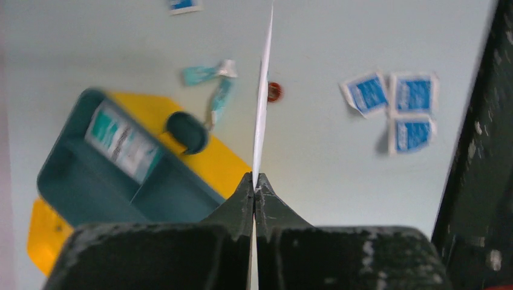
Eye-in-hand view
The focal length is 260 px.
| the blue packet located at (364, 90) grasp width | 45 mm |
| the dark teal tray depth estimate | 309 mm |
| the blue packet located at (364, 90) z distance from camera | 314 mm |
